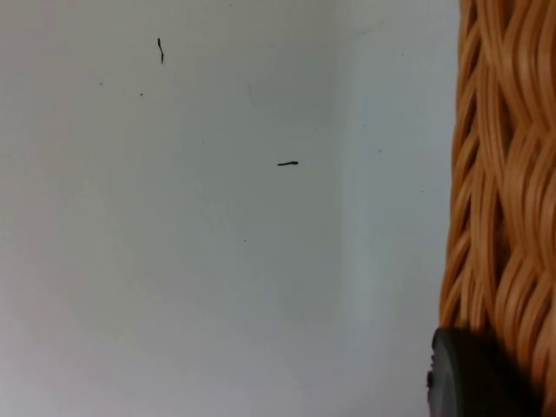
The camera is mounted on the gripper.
camera proximity the spot at pixel (307, 180) vs the spot at pixel (14, 327) - The spot at pixel (14, 327)
camera proximity the spot at pixel (83, 43) vs the spot at pixel (263, 201) - The spot at pixel (83, 43)
camera proximity the spot at pixel (102, 315) vs the spot at pixel (296, 368) - The spot at pixel (102, 315)
the spot at pixel (445, 103) depth value - 37.8 cm
